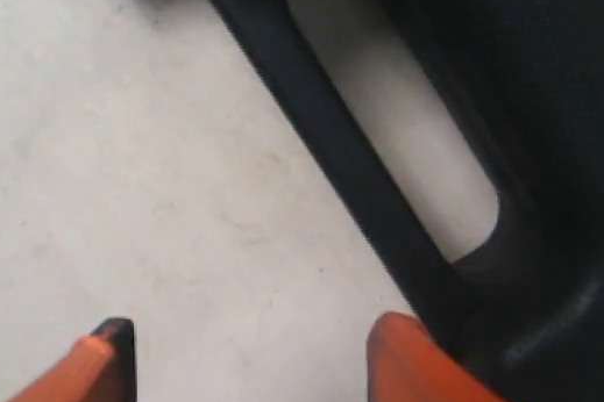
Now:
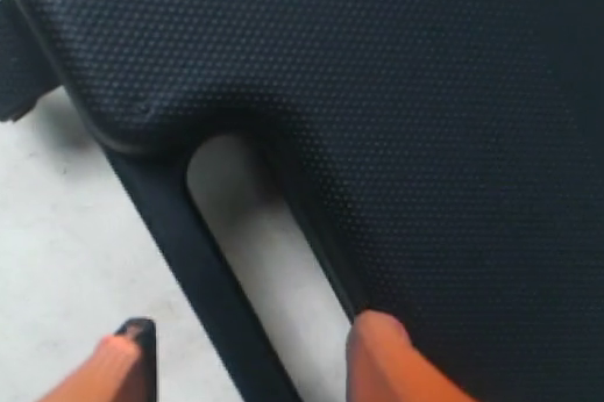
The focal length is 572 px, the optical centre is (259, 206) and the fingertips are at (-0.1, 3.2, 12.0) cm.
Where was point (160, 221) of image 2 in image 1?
[262, 50]
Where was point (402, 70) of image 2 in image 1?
out of view
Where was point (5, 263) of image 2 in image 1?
[110, 127]
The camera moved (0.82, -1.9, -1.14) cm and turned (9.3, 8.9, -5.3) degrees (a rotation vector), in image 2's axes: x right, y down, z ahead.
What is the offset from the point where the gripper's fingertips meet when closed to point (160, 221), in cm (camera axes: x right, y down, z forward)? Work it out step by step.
Same point in image 1: (262, 50)
Lens distortion: small
Without the rotation = (262, 50) rotated by (-9.3, -8.9, 5.3) degrees = (184, 142)
Disparity in y = 142 - 221 = -79 px
Pixels from centre = 142 - 206 = -64 px
Depth = (focal length × move down - pixels from centre × move ahead) / disparity = (572 × (-1.9) - (-64) × (-1.14)) / (-79) = (-1086.8 - 72.96) / (-79) = -1159.76 / (-79) = 14.7 cm
Right of the camera = (x - centre x) × depth / focal length = (160 - 259) × 14.7 / 572 = -2.5 cm
Down from the camera = (y - centre y) × depth / focal length = (221 - 206) × 14.7 / 572 = 0.4 cm
From the fingertips = (right, down, depth) - fingertips = (-2.5, 0.4, 14.7) - (-0.1, 3.2, 12.0) = (-2.4, -2.8, 2.7) cm
Between the fingers? no
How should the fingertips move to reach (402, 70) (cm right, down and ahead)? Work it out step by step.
Same point in image 1: out of view, so can't triangulate
Depth ≈ 13.8 cm
Right of the camera = (x - centre x) × depth / focal length = (402 - 259) × 13.8 / 572 = 3.5 cm
Down from the camera = (y - centre y) × depth / focal length = (70 - 206) × 13.8 / 572 = -3.3 cm
From the fingertips = (right, down, depth) - fingertips = (3.5, -3.3, 13.8) - (-0.1, 3.2, 12.0) = (3.6, -6.5, 1.8) cm
Between the fingers? no
